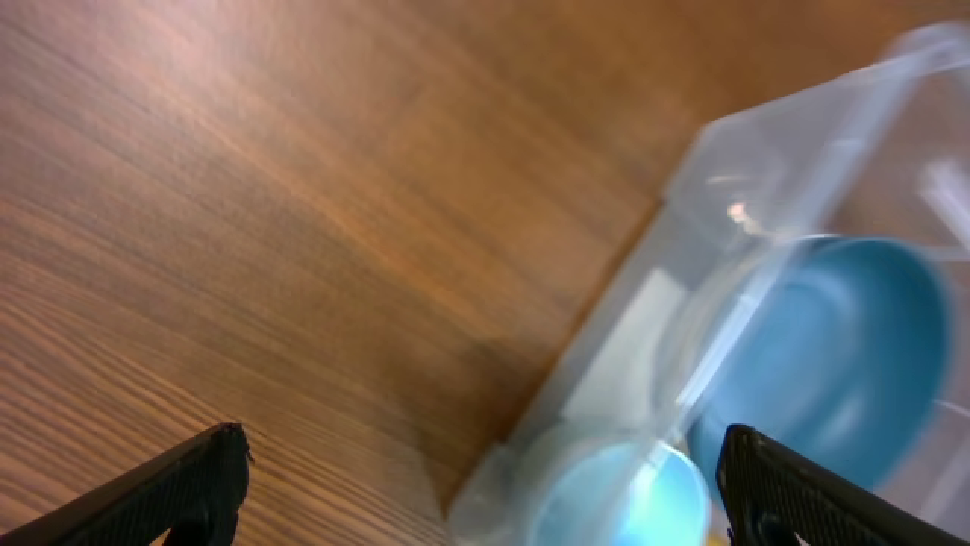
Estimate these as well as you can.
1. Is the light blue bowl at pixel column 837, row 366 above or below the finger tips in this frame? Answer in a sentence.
In the frame, the light blue bowl at pixel column 837, row 366 is above the finger tips.
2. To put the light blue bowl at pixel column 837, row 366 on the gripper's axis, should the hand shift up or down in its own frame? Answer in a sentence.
For pointing at the light blue bowl at pixel column 837, row 366, the required vertical shift in the gripper frame is down.
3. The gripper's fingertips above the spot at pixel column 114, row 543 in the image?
Yes.
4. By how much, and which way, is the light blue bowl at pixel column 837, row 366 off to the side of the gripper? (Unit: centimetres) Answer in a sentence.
Compared with the fingertips, the light blue bowl at pixel column 837, row 366 sits off to the side by 26.0 cm to the right.
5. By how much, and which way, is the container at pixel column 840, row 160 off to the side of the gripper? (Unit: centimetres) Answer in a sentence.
Compared with the fingertips, the container at pixel column 840, row 160 sits off to the side by 15.1 cm to the right.
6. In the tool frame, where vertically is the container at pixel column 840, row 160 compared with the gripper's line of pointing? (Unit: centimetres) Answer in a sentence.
The vertical component of the container at pixel column 840, row 160's offset from the gripper axis, in the wrist image, is 2.5 cm up.
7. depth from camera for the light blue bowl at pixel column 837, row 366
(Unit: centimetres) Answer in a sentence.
Seen from the camera, the light blue bowl at pixel column 837, row 366 lies at a depth of 35.9 cm.
